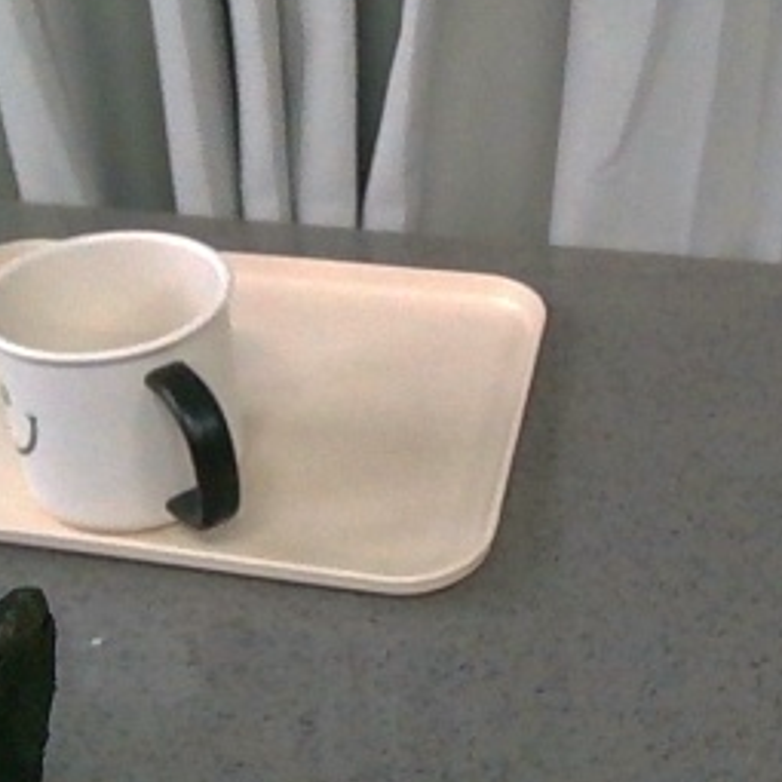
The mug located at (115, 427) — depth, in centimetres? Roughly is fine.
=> 44 cm
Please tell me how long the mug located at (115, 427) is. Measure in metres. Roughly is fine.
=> 0.12 m
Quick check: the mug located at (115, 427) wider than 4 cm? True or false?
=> True
